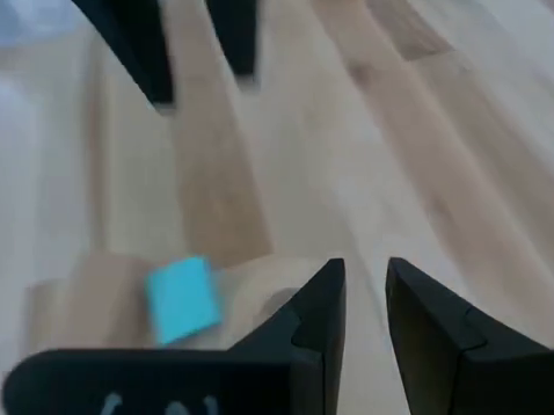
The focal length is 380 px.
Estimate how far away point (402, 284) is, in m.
0.086
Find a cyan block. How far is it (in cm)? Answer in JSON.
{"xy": [181, 285], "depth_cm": 17.3}
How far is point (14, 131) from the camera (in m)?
0.271
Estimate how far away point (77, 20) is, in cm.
33.7
